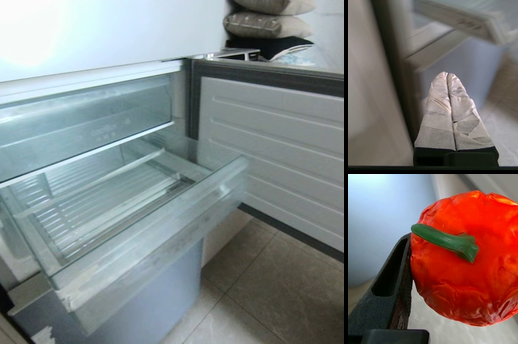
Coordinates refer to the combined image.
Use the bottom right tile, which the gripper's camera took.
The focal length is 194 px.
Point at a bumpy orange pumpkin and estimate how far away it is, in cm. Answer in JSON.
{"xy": [476, 259], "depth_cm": 8.6}
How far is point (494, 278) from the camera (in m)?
0.083
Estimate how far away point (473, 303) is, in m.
0.082
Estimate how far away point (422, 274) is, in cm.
9.0
